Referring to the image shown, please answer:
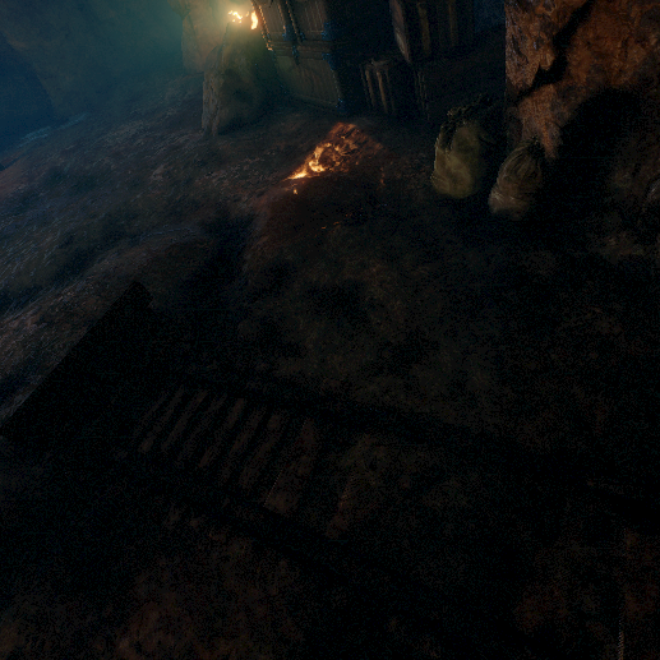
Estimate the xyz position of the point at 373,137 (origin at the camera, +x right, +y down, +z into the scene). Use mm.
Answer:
(523, -2398, 4930)

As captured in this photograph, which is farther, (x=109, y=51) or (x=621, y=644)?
(x=109, y=51)

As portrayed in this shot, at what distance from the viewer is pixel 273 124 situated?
6262 mm

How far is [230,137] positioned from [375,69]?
2632 millimetres

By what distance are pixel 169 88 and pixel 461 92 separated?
31.5 ft

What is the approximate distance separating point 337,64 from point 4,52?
15.3m

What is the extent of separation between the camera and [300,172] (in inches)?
192

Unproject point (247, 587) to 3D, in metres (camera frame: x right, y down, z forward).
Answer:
(-0.41, 1.23, 2.04)

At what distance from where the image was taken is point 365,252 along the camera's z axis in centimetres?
333

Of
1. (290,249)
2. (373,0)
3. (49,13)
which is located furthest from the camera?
(49,13)

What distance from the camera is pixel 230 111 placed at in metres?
6.52

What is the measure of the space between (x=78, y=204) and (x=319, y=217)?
526cm

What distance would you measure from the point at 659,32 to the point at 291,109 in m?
5.64

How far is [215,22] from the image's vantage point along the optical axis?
9647 millimetres

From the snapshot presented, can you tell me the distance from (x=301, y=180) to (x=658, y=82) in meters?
3.29

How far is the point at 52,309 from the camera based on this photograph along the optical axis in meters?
4.19

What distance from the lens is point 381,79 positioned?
474 cm

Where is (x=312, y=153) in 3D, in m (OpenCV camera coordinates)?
(-0.24, -2.31, 5.15)

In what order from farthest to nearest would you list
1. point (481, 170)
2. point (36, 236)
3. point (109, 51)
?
1. point (109, 51)
2. point (36, 236)
3. point (481, 170)

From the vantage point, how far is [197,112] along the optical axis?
8.26 metres

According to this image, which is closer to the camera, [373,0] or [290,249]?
[290,249]

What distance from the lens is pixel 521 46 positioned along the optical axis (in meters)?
2.59

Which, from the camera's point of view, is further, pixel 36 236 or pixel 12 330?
pixel 36 236
